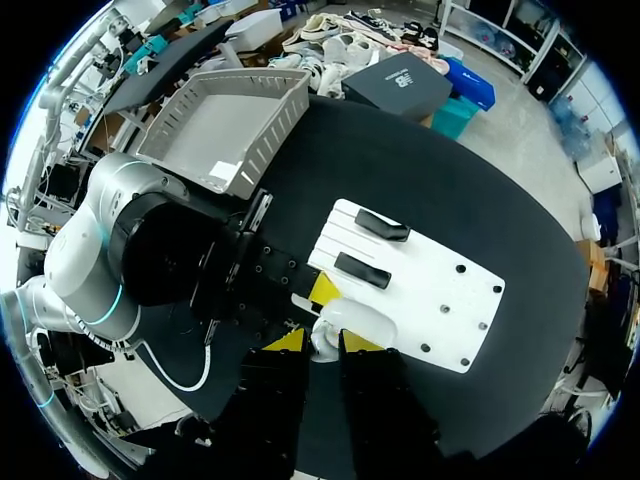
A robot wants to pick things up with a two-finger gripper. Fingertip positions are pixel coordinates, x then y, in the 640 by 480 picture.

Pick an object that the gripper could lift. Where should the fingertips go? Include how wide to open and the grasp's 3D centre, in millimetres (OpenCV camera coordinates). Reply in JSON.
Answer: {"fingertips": [[373, 243], [386, 215]], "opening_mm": 43, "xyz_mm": [73, -29, 268]}

